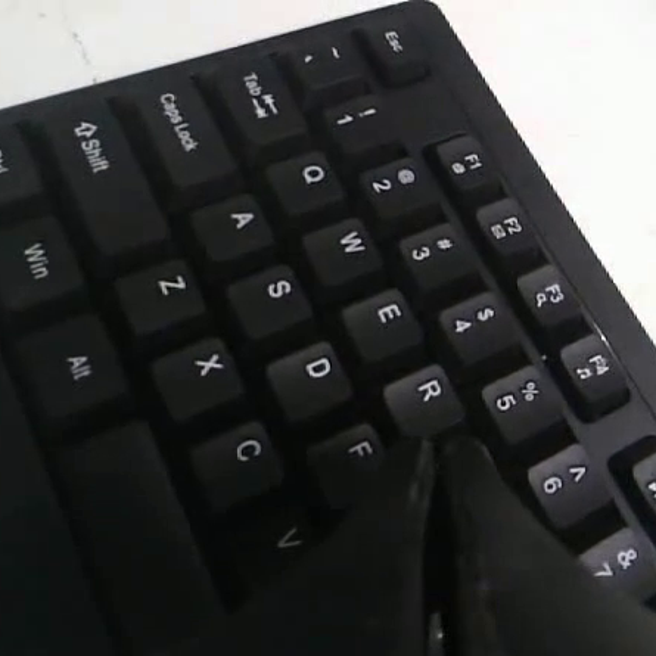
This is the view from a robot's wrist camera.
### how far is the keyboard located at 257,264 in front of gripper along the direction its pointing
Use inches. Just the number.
1.9

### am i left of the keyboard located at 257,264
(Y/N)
N

